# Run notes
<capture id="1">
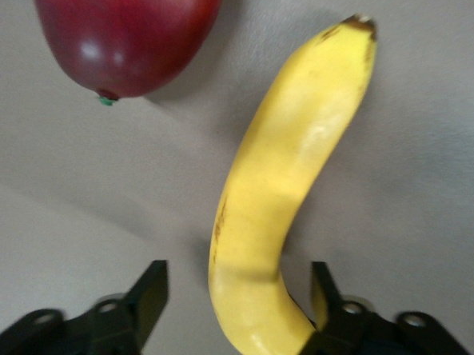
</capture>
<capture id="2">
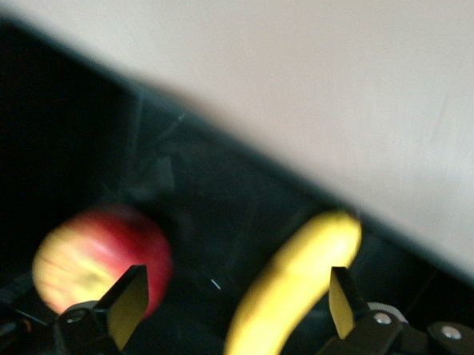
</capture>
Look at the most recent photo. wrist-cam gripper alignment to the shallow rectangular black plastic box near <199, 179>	3.5 centimeters to the left, then 4.6 centimeters up
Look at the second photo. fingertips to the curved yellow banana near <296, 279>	4.9 centimeters
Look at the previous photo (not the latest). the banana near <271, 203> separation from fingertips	5.8 centimeters
